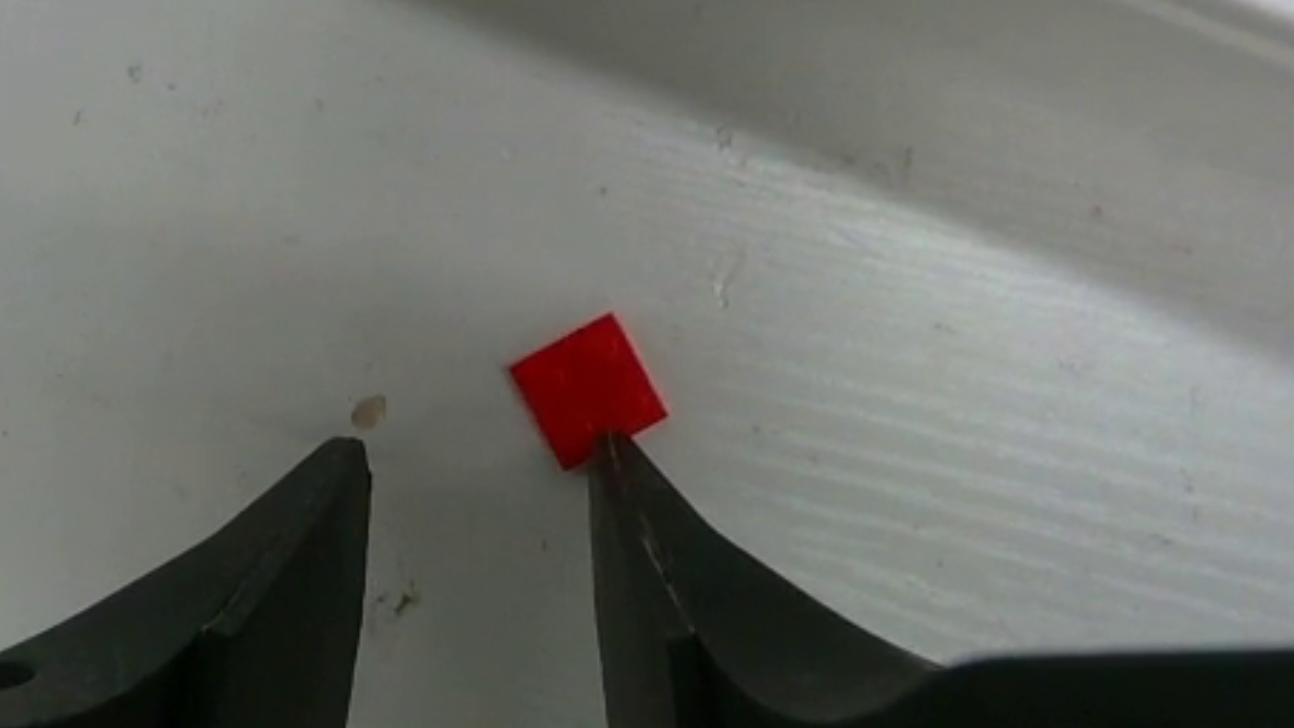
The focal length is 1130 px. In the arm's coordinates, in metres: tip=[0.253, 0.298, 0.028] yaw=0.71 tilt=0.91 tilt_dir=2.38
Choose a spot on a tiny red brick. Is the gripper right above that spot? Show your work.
Tiny red brick: at (584, 389)
Spot straight below the gripper: (484, 455)
Offset right in the picture ≈ 0.014 m
Offset up in the picture ≈ 0.009 m
Picture right, in the arm's axes = (cos(yaw), sin(yaw)) = (cos(0.71), sin(0.71)) = (0.758, 0.652)
Picture up, in the arm's axes = (-sin(yaw), cos(yaw)) = (-0.652, 0.758)
Move = offset right * picture right + offset up * picture up = 0.014 * (0.758, 0.652) + 0.009 * (-0.652, 0.758) = (0.005, 0.016) m
Target = tip + move = (0.253, 0.298) + (0.005, 0.016) = (0.258, 0.314) m
Length of the move = sqrt(0.005^2 + 0.016^2) = 0.017 m
Lined up (within 0.02 m)? 0.017 < 0.02, so yes
